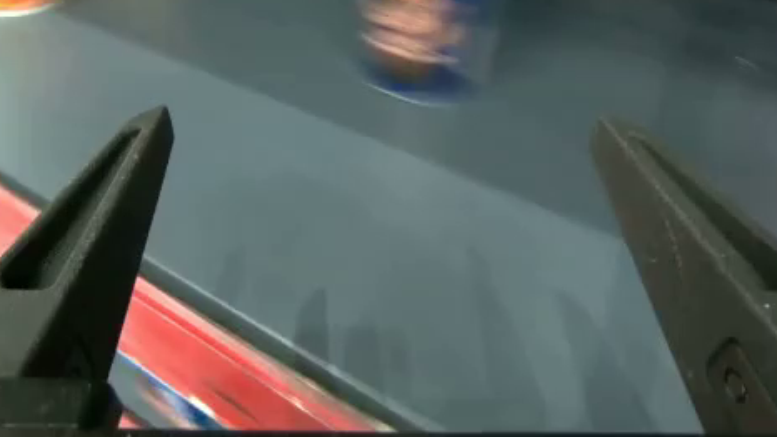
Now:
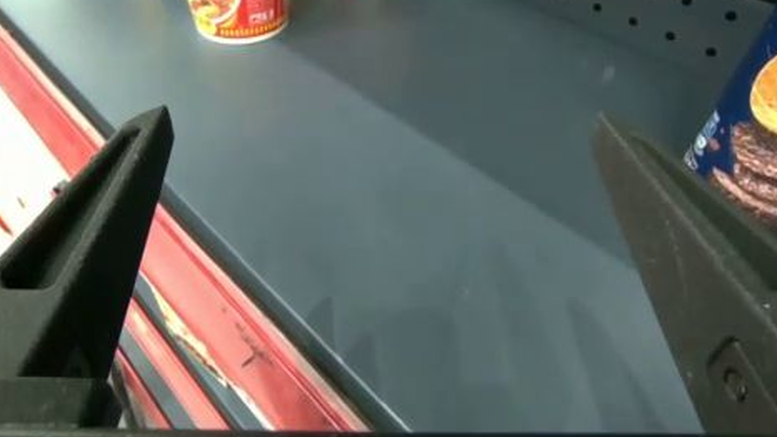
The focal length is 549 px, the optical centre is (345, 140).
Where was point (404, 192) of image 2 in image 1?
[169, 98]
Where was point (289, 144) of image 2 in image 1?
[68, 81]
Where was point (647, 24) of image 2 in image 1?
out of view
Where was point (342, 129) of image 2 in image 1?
[115, 63]
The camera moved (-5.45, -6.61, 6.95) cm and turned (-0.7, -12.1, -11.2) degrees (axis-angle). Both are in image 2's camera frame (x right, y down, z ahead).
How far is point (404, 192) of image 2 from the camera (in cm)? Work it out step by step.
Same point in image 1: (169, 98)
Lens distortion: small
Corrected for the turn = (169, 98) rotated by (0.7, 12.1, 11.2) degrees = (301, 72)
Shift in y = 72 - 192 = -120 px
Pixels from centre = 72 - 140 = -68 px
Depth = (focal length * move down - pixels from centre * move ahead) / shift = (549 * (-6.61) - (-68) * 6.95) / (-120) = (-3628.89 - (-472.6)) / (-120) = -3156.29 / (-120) = 26.3 cm
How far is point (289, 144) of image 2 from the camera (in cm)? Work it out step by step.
Same point in image 1: (68, 81)
Lens distortion: small
Corrected for the turn = (68, 81) rotated by (0.7, 12.1, 11.2) degrees = (216, 41)
Shift in y = 41 - 144 = -103 px
Pixels from centre = 41 - 140 = -99 px
Depth = (focal length * move down - pixels from centre * move ahead) / shift = (549 * (-6.61) - (-99) * 6.95) / (-103) = (-3628.89 - (-688.05)) / (-103) = -2940.84 / (-103) = 28.6 cm
